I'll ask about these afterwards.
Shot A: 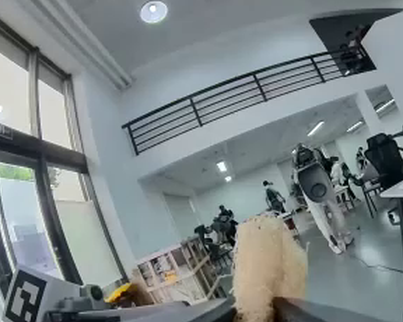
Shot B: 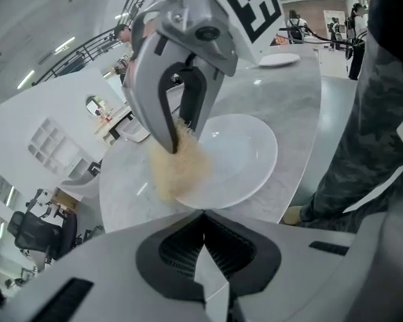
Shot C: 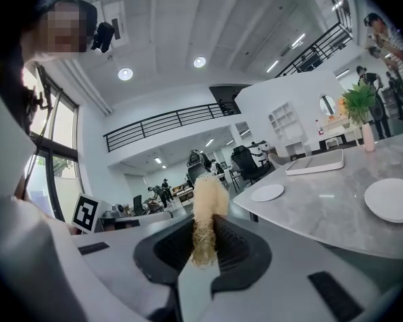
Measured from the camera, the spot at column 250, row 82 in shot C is 5.29 metres away.
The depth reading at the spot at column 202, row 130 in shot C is 4.01 metres.
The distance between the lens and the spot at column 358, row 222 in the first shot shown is 2.55 metres.
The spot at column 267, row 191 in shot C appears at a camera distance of 0.43 metres.
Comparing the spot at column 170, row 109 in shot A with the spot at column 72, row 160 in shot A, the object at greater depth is the spot at column 170, row 109 in shot A.
